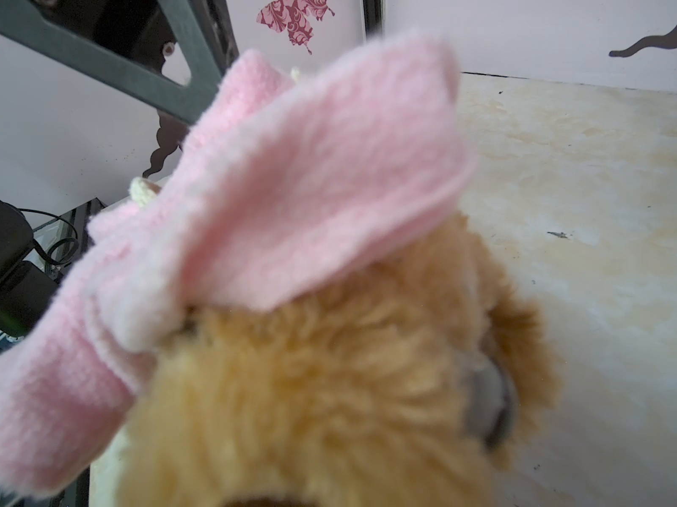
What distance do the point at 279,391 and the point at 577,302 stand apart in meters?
0.257

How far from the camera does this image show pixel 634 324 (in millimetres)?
215

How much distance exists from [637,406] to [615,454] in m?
0.032

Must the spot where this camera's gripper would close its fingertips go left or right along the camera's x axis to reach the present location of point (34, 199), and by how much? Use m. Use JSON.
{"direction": "left", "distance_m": 0.561}

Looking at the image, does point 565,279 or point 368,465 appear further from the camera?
point 565,279

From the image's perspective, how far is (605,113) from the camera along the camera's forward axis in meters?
0.388

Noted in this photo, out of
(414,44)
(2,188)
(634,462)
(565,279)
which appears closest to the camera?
(414,44)

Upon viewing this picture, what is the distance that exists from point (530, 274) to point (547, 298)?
0.023 metres

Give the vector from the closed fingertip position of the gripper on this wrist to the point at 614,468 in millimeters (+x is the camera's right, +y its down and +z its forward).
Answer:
(152, 56, 74)

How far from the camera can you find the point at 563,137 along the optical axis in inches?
14.60

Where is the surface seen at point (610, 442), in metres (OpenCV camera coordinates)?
(0.142, 0.094, 0.176)

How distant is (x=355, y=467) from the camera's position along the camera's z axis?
0.044 m

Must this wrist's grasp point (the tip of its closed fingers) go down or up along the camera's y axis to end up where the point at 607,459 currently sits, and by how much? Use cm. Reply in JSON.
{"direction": "down", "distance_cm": 5.3}

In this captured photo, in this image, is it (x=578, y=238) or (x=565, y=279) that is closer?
(x=565, y=279)

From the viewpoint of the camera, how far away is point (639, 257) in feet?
0.814

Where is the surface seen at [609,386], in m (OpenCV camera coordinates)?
(0.157, 0.073, 0.194)

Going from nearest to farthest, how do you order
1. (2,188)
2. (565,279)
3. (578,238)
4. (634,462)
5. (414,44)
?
1. (414,44)
2. (634,462)
3. (565,279)
4. (578,238)
5. (2,188)

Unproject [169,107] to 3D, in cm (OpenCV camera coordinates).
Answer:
(-5.6, -4.5, 8.5)

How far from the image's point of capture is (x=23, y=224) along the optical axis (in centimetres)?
24.4

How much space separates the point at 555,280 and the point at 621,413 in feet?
0.288

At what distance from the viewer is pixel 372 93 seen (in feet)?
0.139

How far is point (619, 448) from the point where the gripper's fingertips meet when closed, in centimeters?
18.4

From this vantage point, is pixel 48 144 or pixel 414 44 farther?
pixel 48 144

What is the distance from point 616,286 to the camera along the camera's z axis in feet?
0.769

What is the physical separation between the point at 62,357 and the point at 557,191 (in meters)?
0.383

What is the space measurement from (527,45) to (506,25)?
0.164ft

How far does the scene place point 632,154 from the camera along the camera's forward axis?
32.8 centimetres
